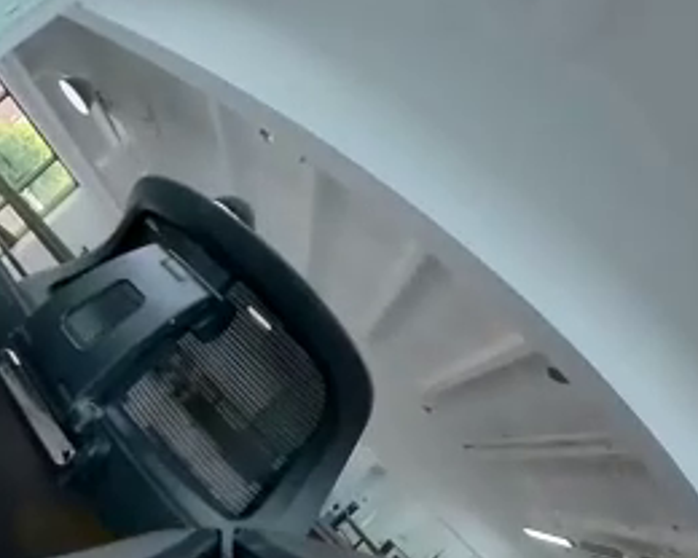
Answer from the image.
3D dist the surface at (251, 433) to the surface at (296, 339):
0.07 m
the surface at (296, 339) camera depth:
0.27 m
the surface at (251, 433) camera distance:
0.26 m
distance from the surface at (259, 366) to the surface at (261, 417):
0.04 m
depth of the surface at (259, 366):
0.27 m
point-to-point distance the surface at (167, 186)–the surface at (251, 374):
0.15 m
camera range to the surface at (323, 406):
0.28 m
